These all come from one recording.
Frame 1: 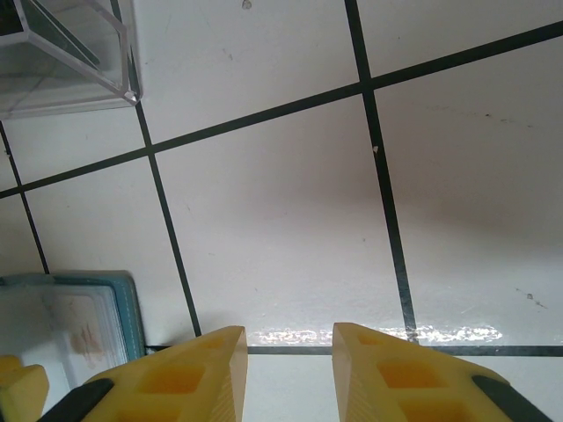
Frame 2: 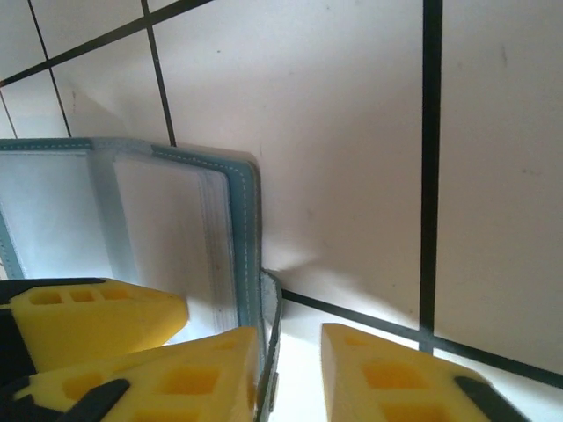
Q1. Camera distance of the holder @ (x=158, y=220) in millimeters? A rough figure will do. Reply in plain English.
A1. The camera is separated from the holder @ (x=158, y=220) by 146 millimetres.

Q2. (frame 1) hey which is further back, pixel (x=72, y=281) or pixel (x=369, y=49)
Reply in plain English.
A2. Of pixel (x=72, y=281) and pixel (x=369, y=49), the camera is farther from pixel (x=72, y=281).

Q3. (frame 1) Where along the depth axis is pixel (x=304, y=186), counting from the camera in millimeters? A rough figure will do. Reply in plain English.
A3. Pixel (x=304, y=186) appears at a camera distance of 136 millimetres.

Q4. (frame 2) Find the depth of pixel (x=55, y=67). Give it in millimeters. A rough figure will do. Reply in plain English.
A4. The photo places pixel (x=55, y=67) at a depth of 184 millimetres.

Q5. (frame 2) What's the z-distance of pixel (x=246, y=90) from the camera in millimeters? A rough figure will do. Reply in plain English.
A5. The range from the camera to pixel (x=246, y=90) is 108 millimetres.

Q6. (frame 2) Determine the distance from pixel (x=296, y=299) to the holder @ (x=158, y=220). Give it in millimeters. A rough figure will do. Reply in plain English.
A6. The vector from pixel (x=296, y=299) to the holder @ (x=158, y=220) has a length of 67 millimetres.

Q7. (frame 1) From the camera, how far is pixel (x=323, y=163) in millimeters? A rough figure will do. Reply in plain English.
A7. The distance from the camera to pixel (x=323, y=163) is 131 millimetres.

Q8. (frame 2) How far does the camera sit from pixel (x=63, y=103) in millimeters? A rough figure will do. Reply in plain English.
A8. Measured from the camera, pixel (x=63, y=103) is 192 millimetres away.

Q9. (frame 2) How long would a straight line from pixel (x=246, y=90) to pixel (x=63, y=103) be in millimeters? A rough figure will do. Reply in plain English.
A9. The distance separating pixel (x=246, y=90) and pixel (x=63, y=103) is roughly 141 millimetres.

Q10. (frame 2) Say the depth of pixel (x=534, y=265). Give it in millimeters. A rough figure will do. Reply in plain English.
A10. Relative to the camera, pixel (x=534, y=265) sits at a depth of 74 millimetres.

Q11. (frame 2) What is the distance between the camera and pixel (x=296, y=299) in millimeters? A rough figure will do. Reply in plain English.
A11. The camera is separated from pixel (x=296, y=299) by 123 millimetres.

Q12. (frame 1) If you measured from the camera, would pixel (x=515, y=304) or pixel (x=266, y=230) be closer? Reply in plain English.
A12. Between pixel (x=515, y=304) and pixel (x=266, y=230), the lens is nearest to pixel (x=515, y=304).

